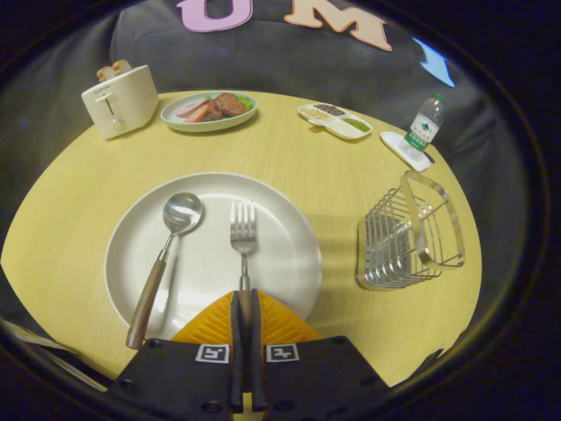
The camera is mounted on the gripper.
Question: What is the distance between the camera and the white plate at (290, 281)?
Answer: about 6.9 in

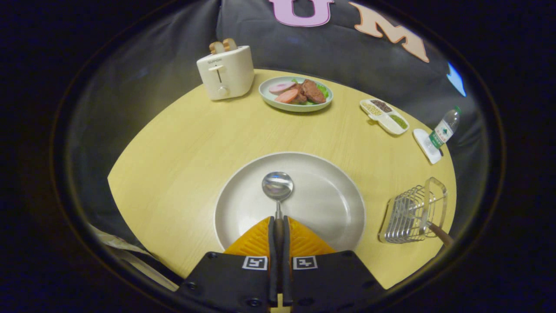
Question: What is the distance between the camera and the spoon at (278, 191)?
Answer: about 8.0 in

